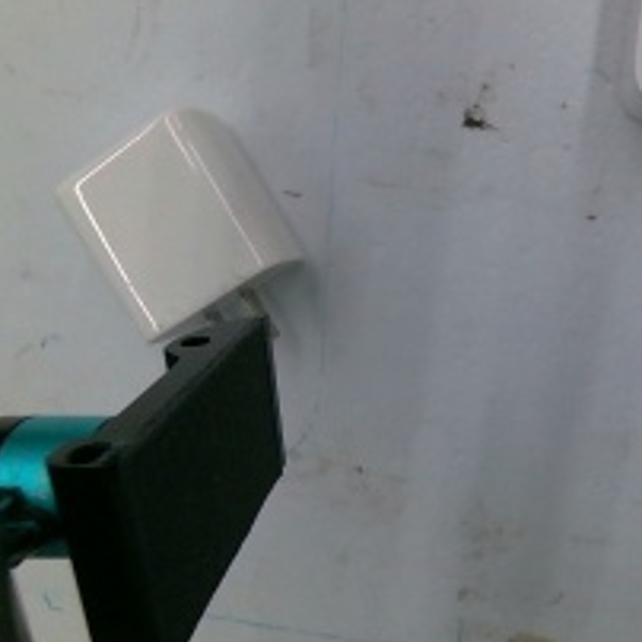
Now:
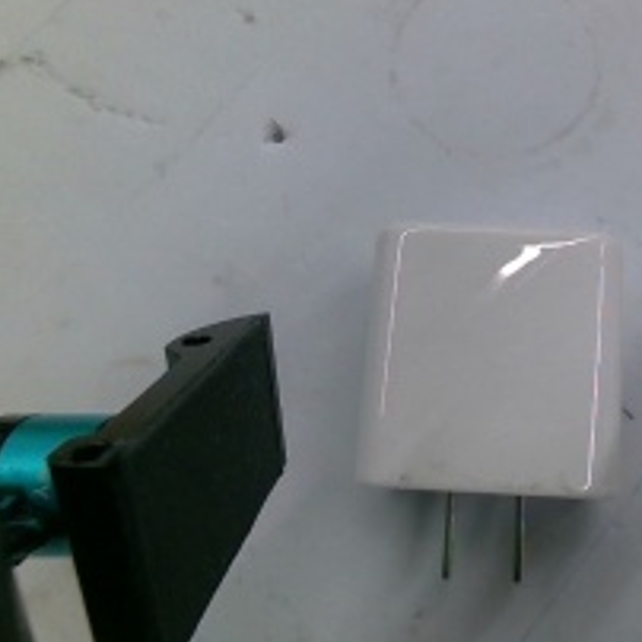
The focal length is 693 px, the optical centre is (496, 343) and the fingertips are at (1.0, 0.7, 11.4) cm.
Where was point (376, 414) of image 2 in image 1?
[136, 305]
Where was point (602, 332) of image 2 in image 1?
[210, 173]
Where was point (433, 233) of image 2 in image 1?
[96, 172]
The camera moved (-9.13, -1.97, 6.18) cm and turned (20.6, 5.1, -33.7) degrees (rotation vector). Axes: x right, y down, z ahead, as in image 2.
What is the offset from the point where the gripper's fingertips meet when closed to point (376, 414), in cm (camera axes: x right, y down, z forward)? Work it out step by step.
Match in image 1: (136, 305)
Lens distortion: small
With the camera's turn undone = (136, 305) rotated by (-20.6, -5.1, 33.7) degrees = (75, 325)
Disparity in x = 75 - 376 = -301 px
Pixels from centre = 75 - 496 = -421 px
Depth = (focal length * move right - pixels from centre * move ahead) / disparity = (693 * (-9.13) - (-421) * 6.18) / (-301) = (-6327.09 - (-2601.78)) / (-301) = -3725.31 / (-301) = 12.4 cm
Right of the camera = (x - centre x) * depth / focal length = (376 - 496) * 12.4 / 693 = -2.1 cm
Down from the camera = (y - centre y) * depth / focal length = (414 - 343) * 12.4 / 693 = 1.3 cm
From the fingertips = (right, down, depth) - fingertips = (-2.1, 1.3, 12.4) - (1.0, 0.7, 11.4) = (-3.1, 0.6, 1.0) cm
Would the fingertips close on that exact spot? maybe
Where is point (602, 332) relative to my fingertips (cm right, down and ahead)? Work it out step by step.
Match in image 1: (210, 173)
Lens distortion: small
With the camera's turn undone = (210, 173) rotated by (-20.6, -5.1, 33.7) degrees = (229, 267)
Disparity in x = 229 - 602 = -373 px
Pixels from centre = 229 - 496 = -267 px
Depth = (focal length * move right - pixels from centre * move ahead) / disparity = (693 * (-9.13) - (-267) * 6.18) / (-373) = (-6327.09 - (-1650.06)) / (-373) = -4677.03 / (-373) = 12.5 cm
Right of the camera = (x - centre x) * depth / focal length = (602 - 496) * 12.5 / 693 = 1.9 cm
Down from the camera = (y - centre y) * depth / focal length = (332 - 343) * 12.5 / 693 = -0.2 cm
From the fingertips = (right, down, depth) - fingertips = (1.9, -0.2, 12.5) - (1.0, 0.7, 11.4) = (0.9, -0.9, 1.1) cm
Would the fingertips close on that exact spot? maybe
